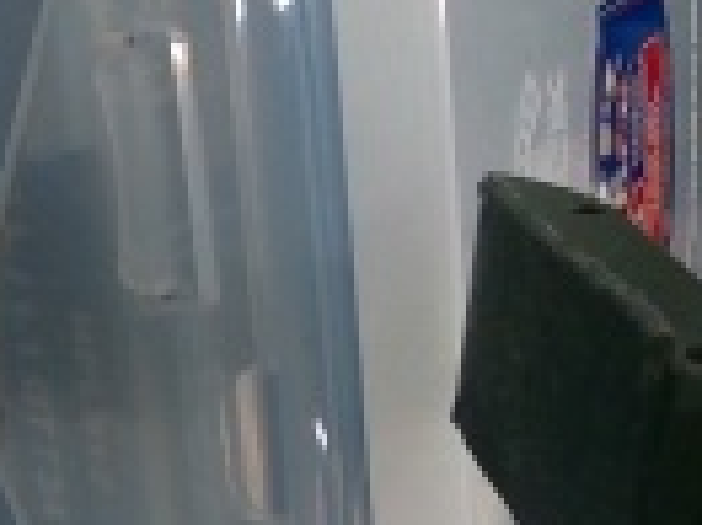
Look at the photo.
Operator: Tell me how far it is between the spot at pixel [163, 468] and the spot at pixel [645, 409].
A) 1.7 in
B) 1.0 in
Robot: A)
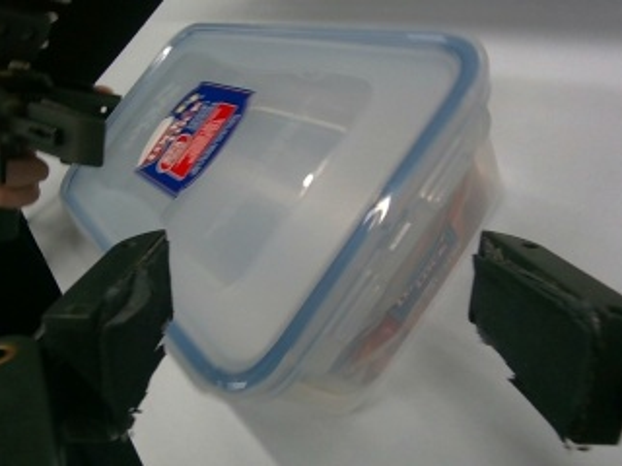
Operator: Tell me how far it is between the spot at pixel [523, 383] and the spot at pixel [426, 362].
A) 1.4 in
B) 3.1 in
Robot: B)
